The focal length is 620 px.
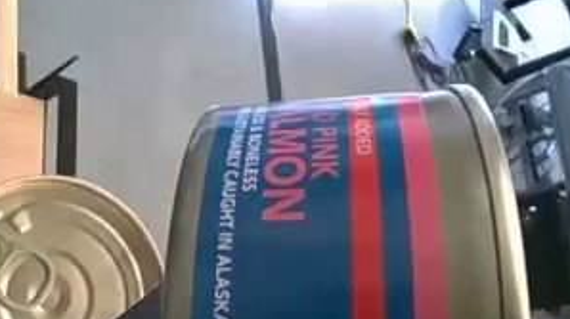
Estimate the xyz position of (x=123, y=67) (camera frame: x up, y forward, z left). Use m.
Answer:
(0.245, 1.663, 0.435)

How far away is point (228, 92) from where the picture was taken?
193.0 centimetres

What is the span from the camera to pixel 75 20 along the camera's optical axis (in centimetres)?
159.9

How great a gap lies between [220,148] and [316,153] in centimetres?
1.5

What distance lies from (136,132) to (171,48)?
315 millimetres

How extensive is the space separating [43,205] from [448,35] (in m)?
3.204

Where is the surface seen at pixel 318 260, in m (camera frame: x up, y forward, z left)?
(-0.013, 0.078, -0.004)

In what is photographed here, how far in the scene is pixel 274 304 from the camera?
0.076m

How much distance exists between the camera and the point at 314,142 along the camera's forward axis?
9.0 cm

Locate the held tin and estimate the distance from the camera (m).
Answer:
(350,312), 0.075 m

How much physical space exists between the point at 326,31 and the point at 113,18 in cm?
96.4

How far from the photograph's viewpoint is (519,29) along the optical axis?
11.949 ft

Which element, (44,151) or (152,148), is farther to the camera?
(152,148)

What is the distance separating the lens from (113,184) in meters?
1.531

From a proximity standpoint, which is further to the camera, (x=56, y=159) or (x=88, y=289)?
(x=56, y=159)

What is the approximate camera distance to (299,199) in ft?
0.272

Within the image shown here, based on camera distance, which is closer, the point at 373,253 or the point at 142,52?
the point at 373,253

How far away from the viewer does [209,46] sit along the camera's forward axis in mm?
1927
